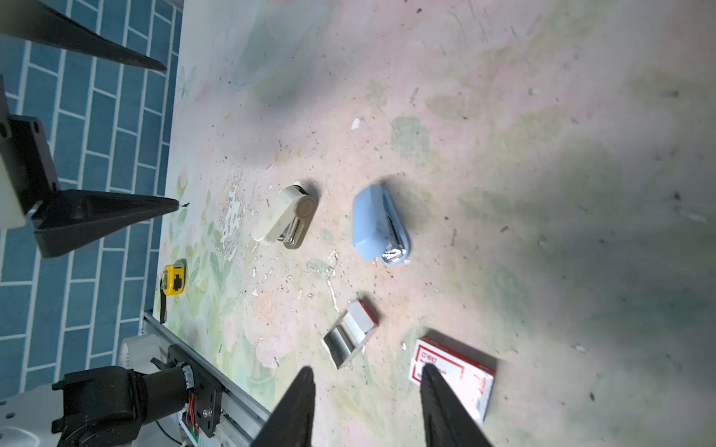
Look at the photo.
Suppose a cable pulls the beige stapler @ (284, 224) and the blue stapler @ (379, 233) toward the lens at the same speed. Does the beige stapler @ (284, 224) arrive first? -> no
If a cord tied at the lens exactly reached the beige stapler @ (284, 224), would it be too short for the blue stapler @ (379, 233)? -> no
